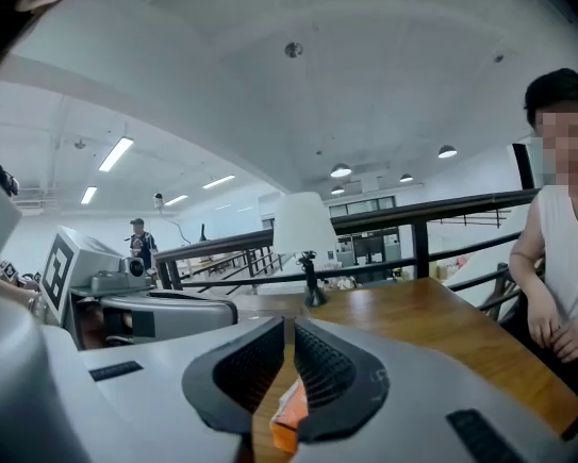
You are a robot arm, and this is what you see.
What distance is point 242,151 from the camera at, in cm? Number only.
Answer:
229
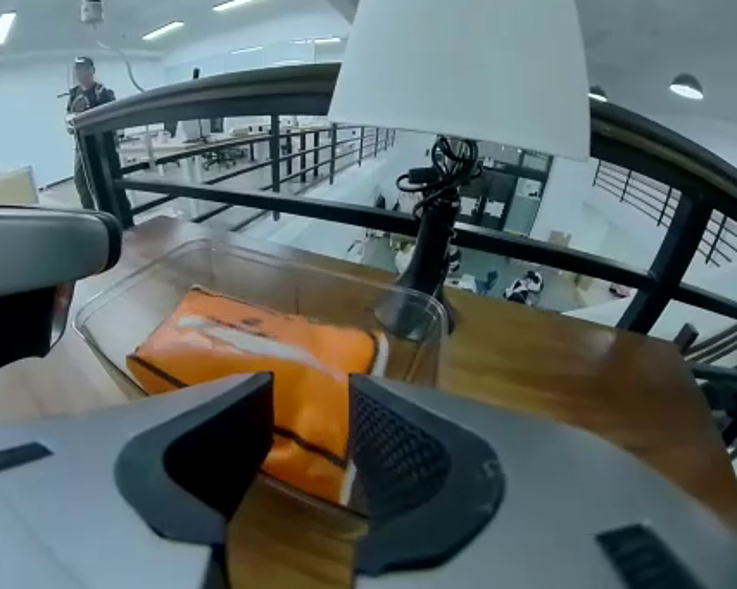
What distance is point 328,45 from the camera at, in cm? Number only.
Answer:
323
